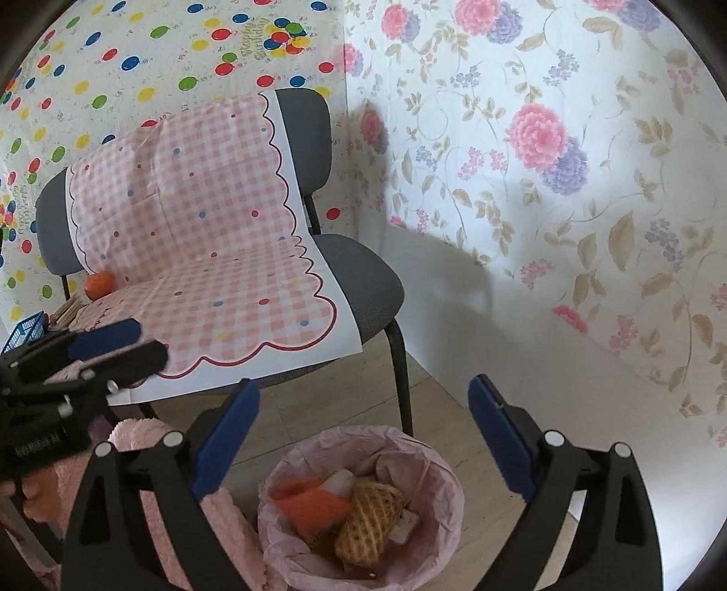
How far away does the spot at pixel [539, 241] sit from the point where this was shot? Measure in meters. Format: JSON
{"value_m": 0.382}
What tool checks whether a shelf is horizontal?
A spirit level
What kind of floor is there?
Light, wood-look floor
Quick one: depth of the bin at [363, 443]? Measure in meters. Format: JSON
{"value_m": 0.398}
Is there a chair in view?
Yes, there's a chair.
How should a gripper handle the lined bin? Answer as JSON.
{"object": "lined bin", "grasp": "hold the rim firmly", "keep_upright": true, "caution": "avoid tearing the thin liner or spilling the contents"}
